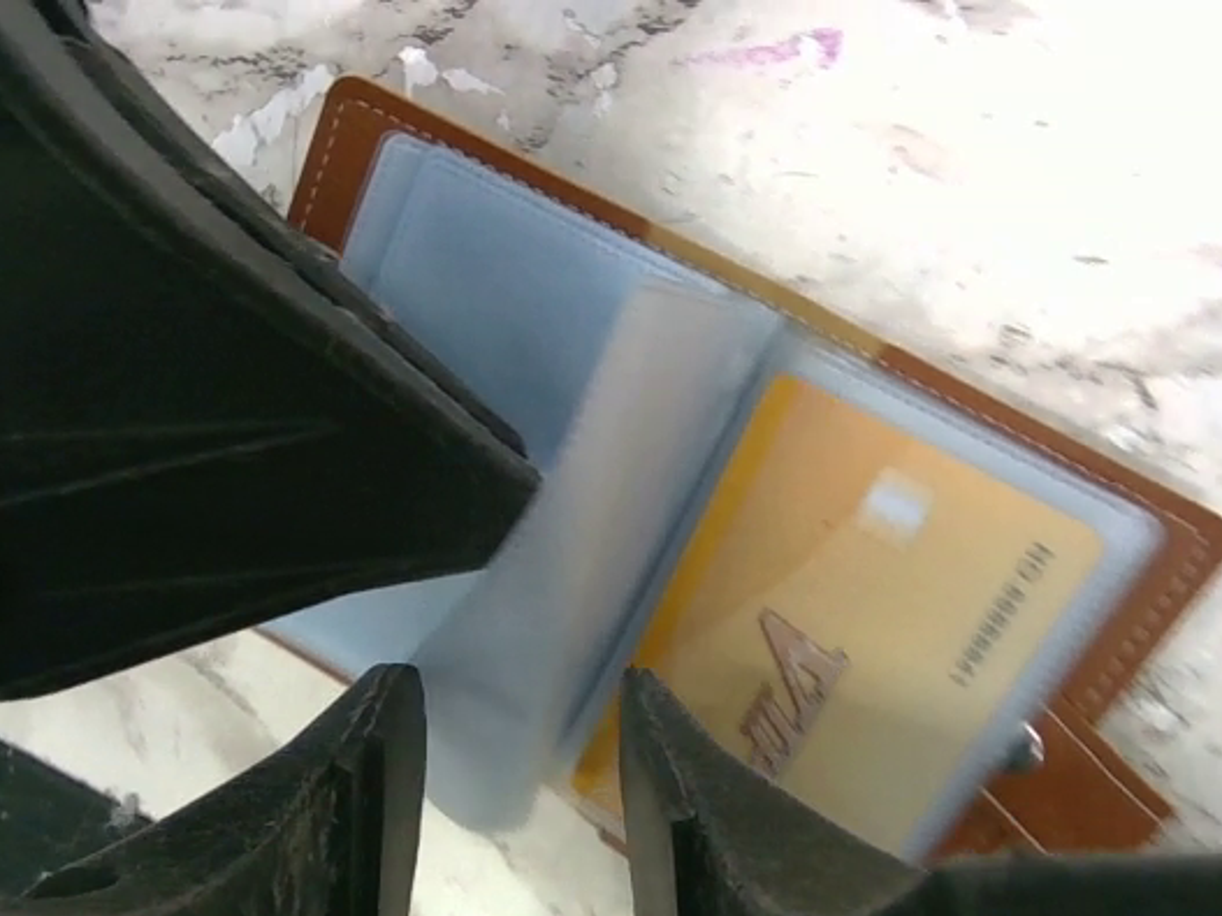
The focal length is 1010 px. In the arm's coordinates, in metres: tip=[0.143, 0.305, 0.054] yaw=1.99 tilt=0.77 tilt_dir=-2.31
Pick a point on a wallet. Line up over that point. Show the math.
Wallet: pixel (831, 539)
Spot straight below the gripper: (575, 648)
Gap right in the picture ≈ 0.042 m
Gap up in the picture ≈ 0.020 m
Picture right, in the arm's axes = (cos(yaw), sin(yaw)) = (cos(1.99), sin(1.99)) = (-0.407, 0.913)
Picture up, in the arm's axes = (-sin(yaw), cos(yaw)) = (-0.913, -0.407)
Move = gap right × picture right + gap up × picture up = 0.042 × (-0.407, 0.913) + 0.020 × (-0.913, -0.407) = (-0.035, 0.030) m
Goal = tip + move = (0.143, 0.305) + (-0.035, 0.030) = (0.108, 0.335) m
Length of the move = √((-0.035)² + 0.030²) = 0.046 m
Already lined up (within 0.02 m)? 0.046 ≥ 0.02, so no
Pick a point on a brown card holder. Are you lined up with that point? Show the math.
Brown card holder: pixel (1077, 805)
Spot straight below the gripper: (575, 648)
Gap right in the picture ≈ 0.080 m
Gap up in the picture ≈ -0.020 m
Picture right, in the arm's axes = (cos(yaw), sin(yaw)) = (cos(1.99), sin(1.99)) = (-0.407, 0.913)
Picture up, in the arm's axes = (-sin(yaw), cos(yaw)) = (-0.913, -0.407)
Move = gap right × picture right + gap up × picture up = 0.080 × (-0.407, 0.913) + (-0.020) × (-0.913, -0.407) = (-0.014, 0.081) m
Goal = tip + move = (0.143, 0.305) + (-0.014, 0.081) = (0.129, 0.386) m
Length of the move = √((-0.014)² + 0.081²) = 0.082 m
Lined up (within 0.02 m)? 0.082 ≥ 0.02, so no
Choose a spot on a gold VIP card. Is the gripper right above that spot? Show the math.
Gold VIP card: pixel (877, 578)
Spot straight below the gripper: (575, 648)
Gap right in the picture ≈ 0.049 m
Gap up in the picture ≈ 0.013 m
Picture right, in the arm's axes = (cos(yaw), sin(yaw)) = (cos(1.99), sin(1.99)) = (-0.407, 0.913)
Picture up, in the arm's axes = (-sin(yaw), cos(yaw)) = (-0.913, -0.407)
Move = gap right × picture right + gap up × picture up = 0.049 × (-0.407, 0.913) + 0.013 × (-0.913, -0.407) = (-0.032, 0.039) m
Goal = tip + move = (0.143, 0.305) + (-0.032, 0.039) = (0.111, 0.344) m
Length of the move = √((-0.032)² + 0.039²) = 0.050 m
Lined up (within 0.02 m)? 0.050 ≥ 0.02, so no
